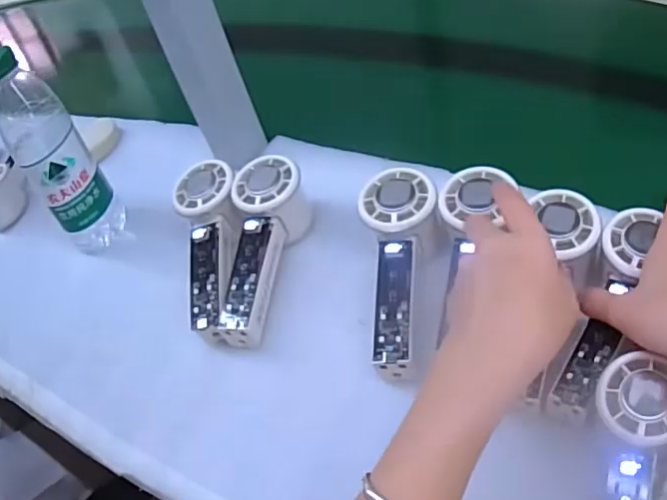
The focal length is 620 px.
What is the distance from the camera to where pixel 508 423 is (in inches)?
14.36

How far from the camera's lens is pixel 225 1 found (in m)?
1.052

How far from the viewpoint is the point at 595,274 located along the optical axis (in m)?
0.391

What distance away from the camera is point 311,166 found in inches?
22.20

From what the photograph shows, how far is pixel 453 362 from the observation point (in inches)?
10.82

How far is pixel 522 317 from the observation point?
0.276 metres

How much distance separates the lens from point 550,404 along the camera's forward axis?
34.1 centimetres

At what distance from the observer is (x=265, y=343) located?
1.489 ft
